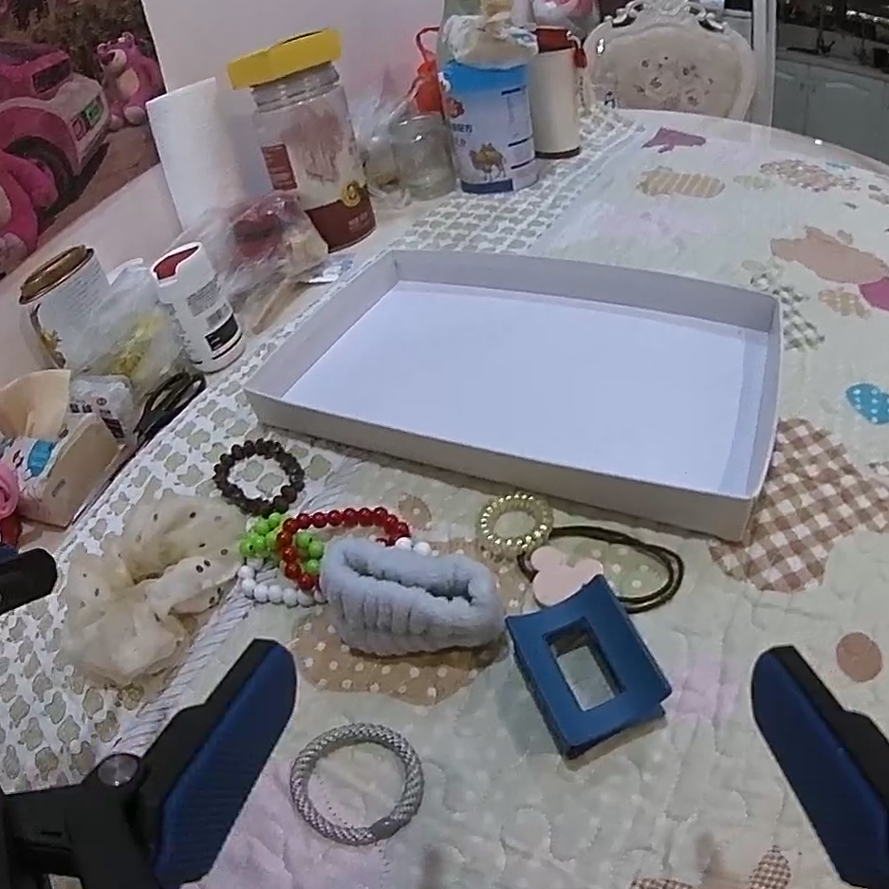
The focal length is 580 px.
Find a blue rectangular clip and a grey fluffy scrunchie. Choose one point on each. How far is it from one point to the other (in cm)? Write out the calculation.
Blue rectangular clip: pixel (593, 613), depth ≈ 24.0 cm
Grey fluffy scrunchie: pixel (393, 600), depth ≈ 23.4 cm
Offset in the image plane ≈ 8.4 cm
Depth offset = 24.0 - 23.4 = 0.6 cm
Distance = sqrt(offset in the image plane^2 + depth offset^2) = sqrt(8.4^2 + 0.6^2) = 8.4 cm
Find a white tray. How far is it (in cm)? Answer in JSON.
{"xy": [625, 390], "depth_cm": 36.9}
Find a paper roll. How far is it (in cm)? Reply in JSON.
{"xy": [193, 141], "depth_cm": 44.8}
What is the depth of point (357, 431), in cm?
33.9
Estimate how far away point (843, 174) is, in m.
0.661
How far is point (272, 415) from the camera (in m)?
0.371
